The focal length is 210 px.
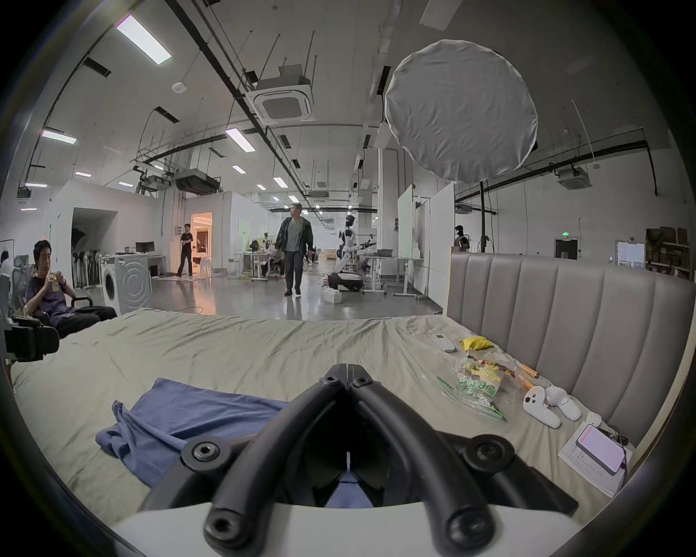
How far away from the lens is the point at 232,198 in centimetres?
614.8

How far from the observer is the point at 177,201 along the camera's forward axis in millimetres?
5341

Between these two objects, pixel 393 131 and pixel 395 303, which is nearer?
pixel 393 131

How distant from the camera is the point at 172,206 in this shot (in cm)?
517.5

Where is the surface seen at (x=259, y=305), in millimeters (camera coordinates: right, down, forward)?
(-1441, 425, 3109)

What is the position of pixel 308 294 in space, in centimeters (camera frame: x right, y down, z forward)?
(-75.8, 30.3, 387.8)

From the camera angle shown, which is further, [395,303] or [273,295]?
[273,295]

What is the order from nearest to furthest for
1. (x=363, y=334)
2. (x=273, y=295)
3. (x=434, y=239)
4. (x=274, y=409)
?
(x=274, y=409) → (x=363, y=334) → (x=434, y=239) → (x=273, y=295)

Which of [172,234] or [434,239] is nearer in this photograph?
[434,239]

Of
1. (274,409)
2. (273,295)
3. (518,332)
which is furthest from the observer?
(273,295)

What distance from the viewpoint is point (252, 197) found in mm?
7102

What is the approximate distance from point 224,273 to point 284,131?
5106mm

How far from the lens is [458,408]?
14.45 inches

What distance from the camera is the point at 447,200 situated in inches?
99.14

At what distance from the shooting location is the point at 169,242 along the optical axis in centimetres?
516.4

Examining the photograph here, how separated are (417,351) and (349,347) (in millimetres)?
245

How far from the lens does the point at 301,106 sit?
2.553m

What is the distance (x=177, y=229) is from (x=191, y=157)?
2.583 m

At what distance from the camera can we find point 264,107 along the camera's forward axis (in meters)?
2.445

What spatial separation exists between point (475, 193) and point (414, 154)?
8.411 m

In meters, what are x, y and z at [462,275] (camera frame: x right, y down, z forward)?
(0.545, -0.018, 0.888)

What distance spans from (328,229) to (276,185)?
9.207ft

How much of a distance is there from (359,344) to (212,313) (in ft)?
9.214
